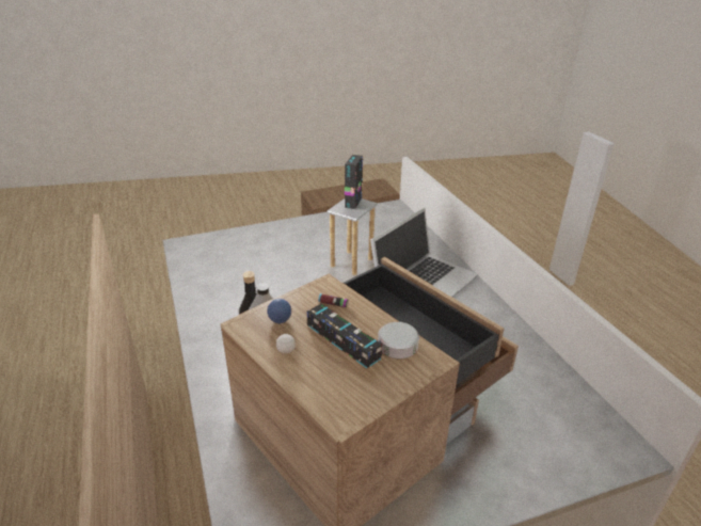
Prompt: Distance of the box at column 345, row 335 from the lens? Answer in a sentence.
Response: In this image, the depth of the box at column 345, row 335 is roughly 1.14 m.

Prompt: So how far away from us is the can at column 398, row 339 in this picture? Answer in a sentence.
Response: The depth of the can at column 398, row 339 is 1.14 m.

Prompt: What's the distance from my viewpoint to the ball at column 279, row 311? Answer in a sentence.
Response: Measured from the camera, the ball at column 279, row 311 is 1.19 m away.

